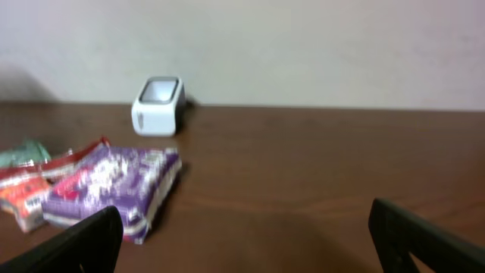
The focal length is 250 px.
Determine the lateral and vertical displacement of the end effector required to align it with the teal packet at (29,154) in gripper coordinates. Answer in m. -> Left: 0.329 m, then down: 0.112 m
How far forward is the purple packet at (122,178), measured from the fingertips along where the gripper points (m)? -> ~0.169 m
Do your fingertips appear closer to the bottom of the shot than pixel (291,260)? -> No
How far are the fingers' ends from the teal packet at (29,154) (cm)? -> ~43.2 cm
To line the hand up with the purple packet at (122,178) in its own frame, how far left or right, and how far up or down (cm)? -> Left: 14.0 cm, then down: 9.5 cm
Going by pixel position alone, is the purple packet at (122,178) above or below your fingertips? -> Above
